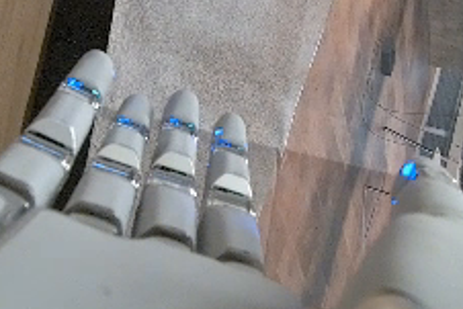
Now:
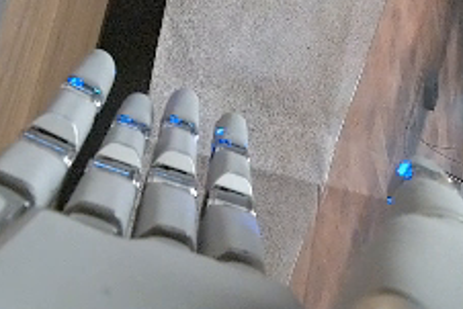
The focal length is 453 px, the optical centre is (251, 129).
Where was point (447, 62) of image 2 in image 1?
[404, 28]
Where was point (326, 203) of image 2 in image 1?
[286, 167]
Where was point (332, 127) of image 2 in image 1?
[291, 93]
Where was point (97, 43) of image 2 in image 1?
[53, 8]
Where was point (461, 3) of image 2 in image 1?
out of view
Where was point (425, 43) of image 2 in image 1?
[381, 10]
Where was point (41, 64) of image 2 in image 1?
out of view
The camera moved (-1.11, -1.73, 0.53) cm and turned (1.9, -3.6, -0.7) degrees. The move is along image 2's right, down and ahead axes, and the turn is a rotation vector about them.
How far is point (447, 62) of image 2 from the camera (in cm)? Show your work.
Match in image 1: (404, 28)
Lens distortion: small, but non-square pixels can throw off triangulation
Depth ≈ 50.6 cm
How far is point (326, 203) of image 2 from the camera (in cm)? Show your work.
Match in image 1: (286, 167)
Lens distortion: small, but non-square pixels can throw off triangulation
Depth ≈ 47.4 cm
